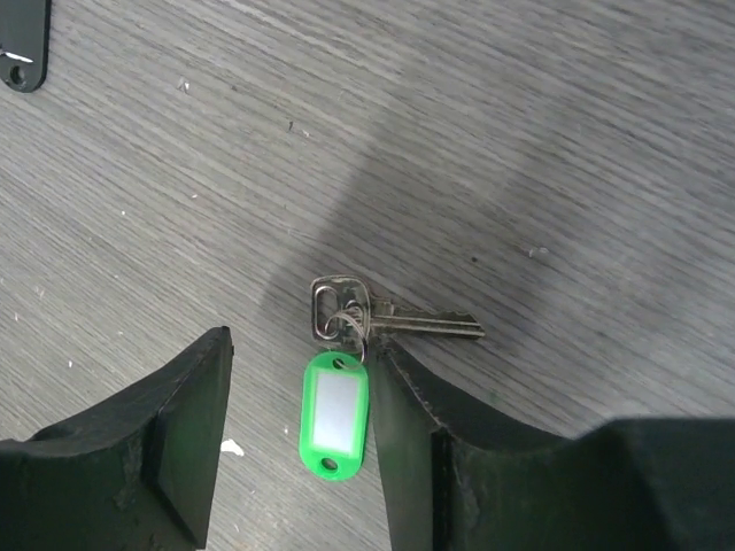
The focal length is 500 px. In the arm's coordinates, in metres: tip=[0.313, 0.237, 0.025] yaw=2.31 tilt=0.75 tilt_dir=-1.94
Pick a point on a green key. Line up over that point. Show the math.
Green key: pixel (335, 378)
Where the gripper would land: (314, 328)
Gap right in the image ≈ 0.008 m
Gap up in the image ≈ -0.014 m
Image right, in the arm's axes = (cos(yaw), sin(yaw)) = (cos(2.31), sin(2.31)) = (-0.674, 0.739)
Image up, in the arm's axes = (-sin(yaw), cos(yaw)) = (-0.739, -0.674)
Move = gap right × image right + gap up × image up = 0.008 × (-0.674, 0.739) + (-0.014) × (-0.739, -0.674) = (0.005, 0.015) m
Target = tip + move = (0.313, 0.237) + (0.005, 0.015) = (0.318, 0.252) m
Distance to move = √(0.005² + 0.015²) = 0.016 m
Lined up before moving (within 0.02 m)? 0.016 < 0.02, so yes
